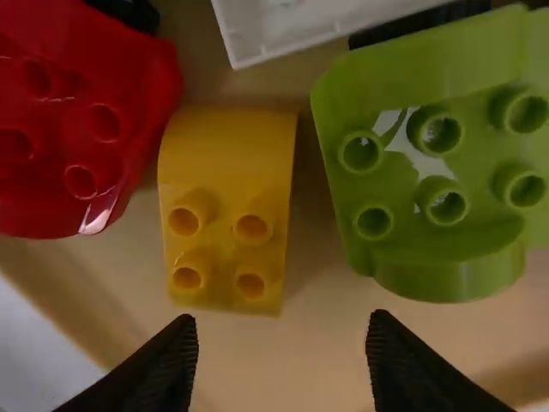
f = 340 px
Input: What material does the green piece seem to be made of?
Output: Shiny plastic
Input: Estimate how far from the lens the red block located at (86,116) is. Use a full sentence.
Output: From the look of it, the red block located at (86,116) is 6.9 cm from the camera.
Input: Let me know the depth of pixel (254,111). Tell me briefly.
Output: The depth at pixel (254,111) is 8.6 cm.
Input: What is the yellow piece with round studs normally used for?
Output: Building with as a toy
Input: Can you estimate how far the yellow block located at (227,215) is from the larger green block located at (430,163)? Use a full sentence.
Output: In the real scene, the larger green block located at (430,163) and the yellow block located at (227,215) are separated by 4.8 cm, point to point.
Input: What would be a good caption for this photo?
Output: Red, yellow and green toy bricks lie near the dark fingers of a gripper.
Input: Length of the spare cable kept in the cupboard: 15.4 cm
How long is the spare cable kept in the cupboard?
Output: 15.4 cm
